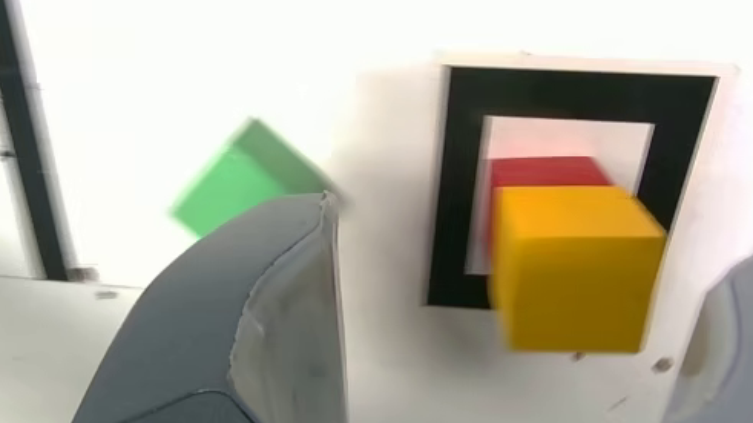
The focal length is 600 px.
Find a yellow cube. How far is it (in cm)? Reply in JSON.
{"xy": [574, 247], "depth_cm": 17.5}
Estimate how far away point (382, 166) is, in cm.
24.7
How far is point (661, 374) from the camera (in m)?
0.275
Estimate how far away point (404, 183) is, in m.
0.249
